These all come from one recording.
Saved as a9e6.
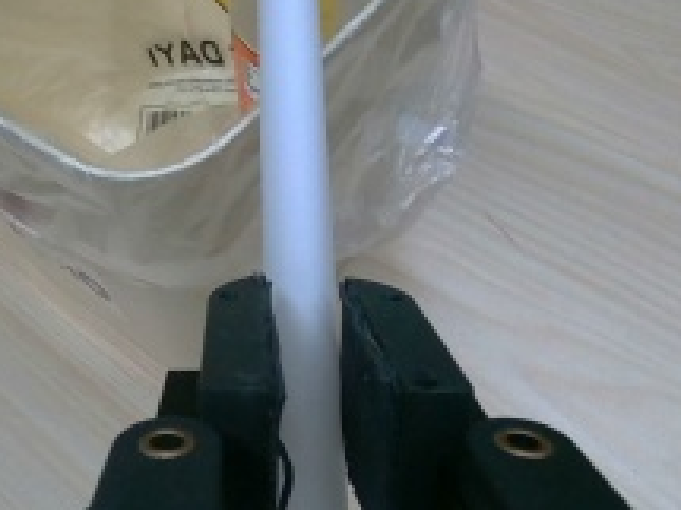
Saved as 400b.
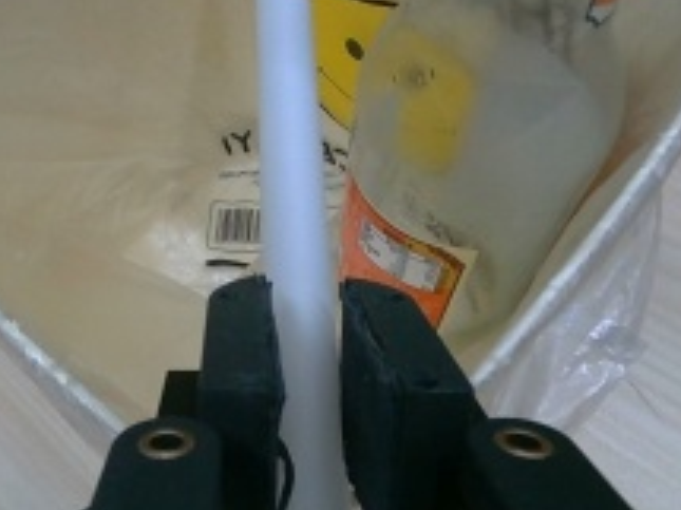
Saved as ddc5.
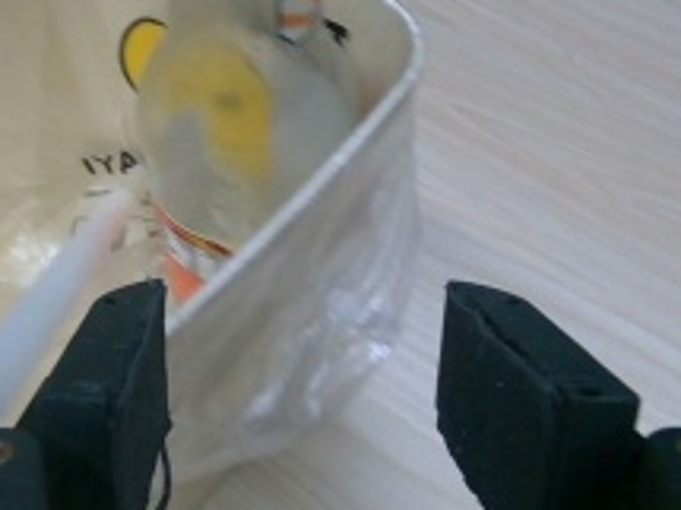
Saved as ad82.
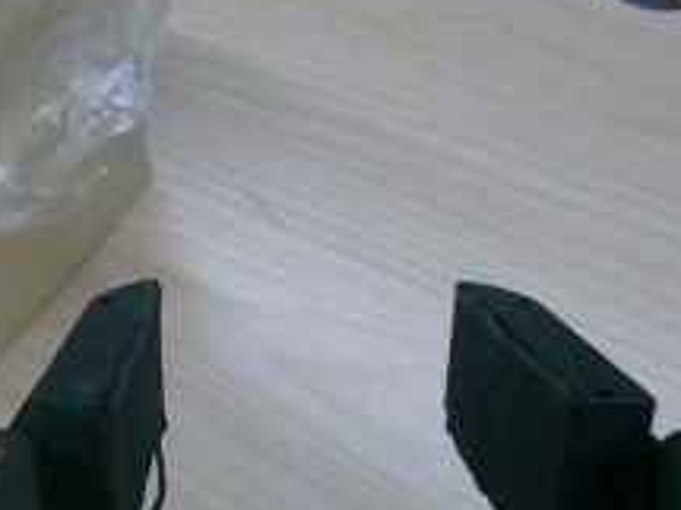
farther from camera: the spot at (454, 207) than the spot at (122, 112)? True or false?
True.
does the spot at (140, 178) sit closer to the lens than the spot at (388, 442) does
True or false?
False.
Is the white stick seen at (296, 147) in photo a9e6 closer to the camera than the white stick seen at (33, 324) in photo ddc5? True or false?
True.
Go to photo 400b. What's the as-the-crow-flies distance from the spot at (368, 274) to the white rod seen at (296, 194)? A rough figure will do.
Approx. 0.10 m.
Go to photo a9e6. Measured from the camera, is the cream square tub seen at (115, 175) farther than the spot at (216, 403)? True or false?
True.
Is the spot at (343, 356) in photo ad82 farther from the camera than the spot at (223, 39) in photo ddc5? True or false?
True.
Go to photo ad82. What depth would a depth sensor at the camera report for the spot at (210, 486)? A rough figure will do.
Approx. 0.20 m.
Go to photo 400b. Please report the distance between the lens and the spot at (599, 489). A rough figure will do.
Approx. 0.07 m.
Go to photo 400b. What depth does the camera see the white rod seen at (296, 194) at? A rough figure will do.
Approx. 0.11 m.
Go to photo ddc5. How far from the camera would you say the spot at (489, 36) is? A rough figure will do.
Approx. 0.41 m.
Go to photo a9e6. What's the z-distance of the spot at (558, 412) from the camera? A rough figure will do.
Approx. 0.27 m.
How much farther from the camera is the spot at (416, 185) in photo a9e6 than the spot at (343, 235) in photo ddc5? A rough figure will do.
0.05 m.
